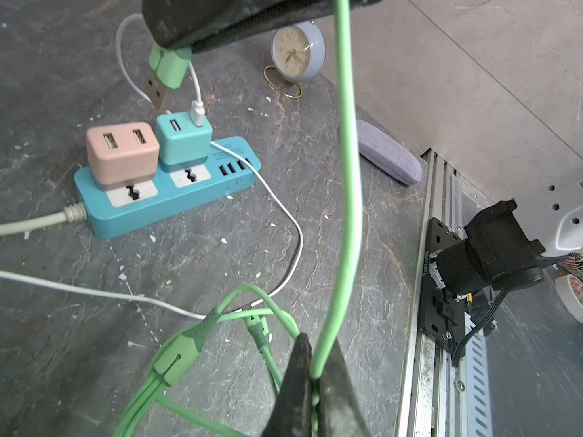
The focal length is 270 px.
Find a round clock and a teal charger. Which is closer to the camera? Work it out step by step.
Round clock: pixel (299, 40), depth ≈ 41.6 cm
Teal charger: pixel (183, 138), depth ≈ 22.2 cm
Depths: 22.2 < 41.6
Answer: teal charger
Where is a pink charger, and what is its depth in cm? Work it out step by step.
Pixel: (122, 146)
Opposite edges: (120, 124), (127, 185)
Size in pixels = sqrt((127 - 120)^2 + (185 - 124)^2) = 61 px
Real size ≈ 4.7 cm
Depth = focal length * real size / size in pixels = 270 * 4.7 / 61 = 20.8 cm
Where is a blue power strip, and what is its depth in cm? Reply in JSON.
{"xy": [125, 209], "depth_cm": 21.4}
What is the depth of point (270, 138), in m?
0.382
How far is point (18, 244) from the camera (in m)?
0.193
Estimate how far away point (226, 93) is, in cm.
38.6
